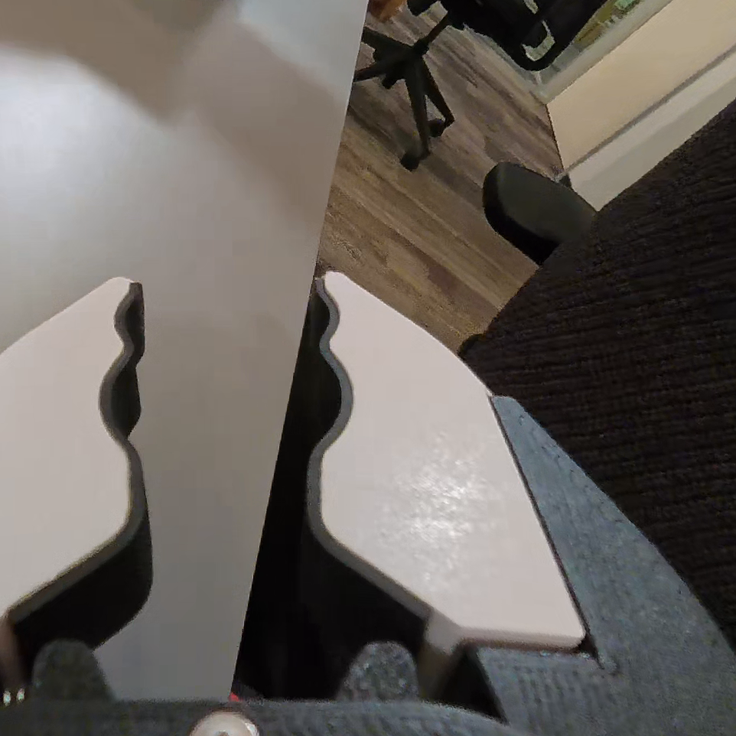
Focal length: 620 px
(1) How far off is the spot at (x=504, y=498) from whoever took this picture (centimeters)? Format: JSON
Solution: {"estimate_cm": 8.3}
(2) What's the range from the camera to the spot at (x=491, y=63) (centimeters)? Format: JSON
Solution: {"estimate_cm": 360.3}
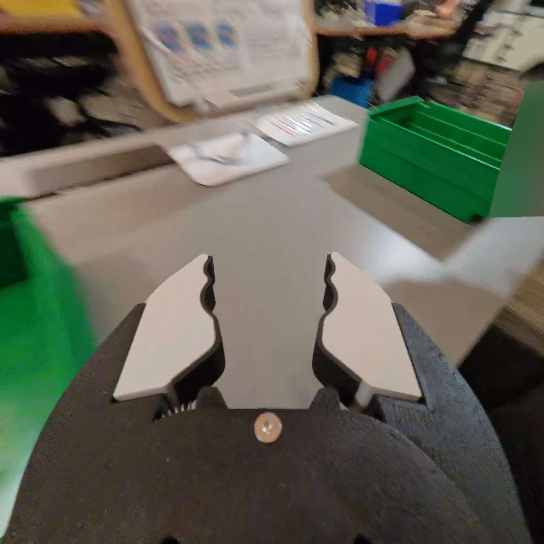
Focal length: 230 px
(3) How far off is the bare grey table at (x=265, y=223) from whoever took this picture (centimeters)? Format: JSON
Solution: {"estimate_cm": 39.9}
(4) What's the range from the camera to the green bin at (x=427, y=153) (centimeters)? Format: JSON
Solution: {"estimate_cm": 42.3}
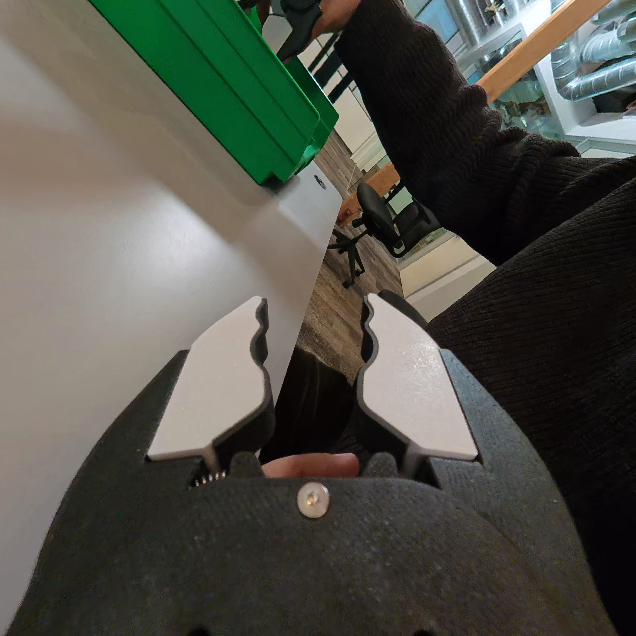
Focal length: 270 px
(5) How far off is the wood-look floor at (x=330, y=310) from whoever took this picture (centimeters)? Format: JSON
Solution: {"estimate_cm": 183.7}
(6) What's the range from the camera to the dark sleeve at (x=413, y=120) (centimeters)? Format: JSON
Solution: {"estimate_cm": 34.4}
